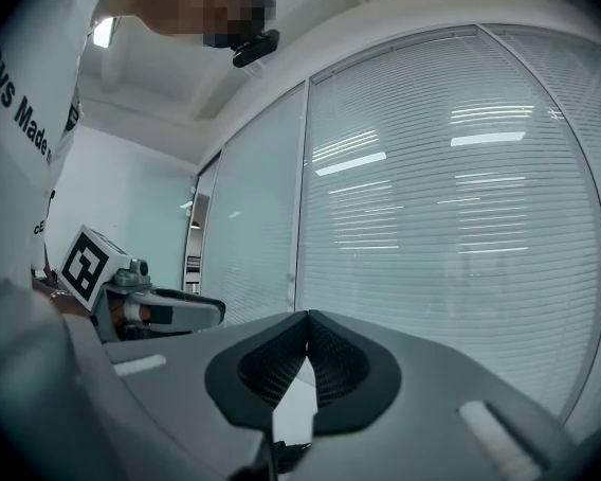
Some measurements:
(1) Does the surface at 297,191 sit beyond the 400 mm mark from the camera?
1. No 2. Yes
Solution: 2
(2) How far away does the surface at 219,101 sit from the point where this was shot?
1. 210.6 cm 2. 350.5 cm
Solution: 1
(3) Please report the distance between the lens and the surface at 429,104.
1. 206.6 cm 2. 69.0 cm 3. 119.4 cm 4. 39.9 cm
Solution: 4
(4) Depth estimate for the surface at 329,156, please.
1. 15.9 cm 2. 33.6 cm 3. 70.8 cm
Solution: 3
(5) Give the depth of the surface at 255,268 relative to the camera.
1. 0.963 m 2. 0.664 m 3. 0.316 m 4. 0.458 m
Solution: 1
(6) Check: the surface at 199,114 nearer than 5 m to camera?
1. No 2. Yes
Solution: 2
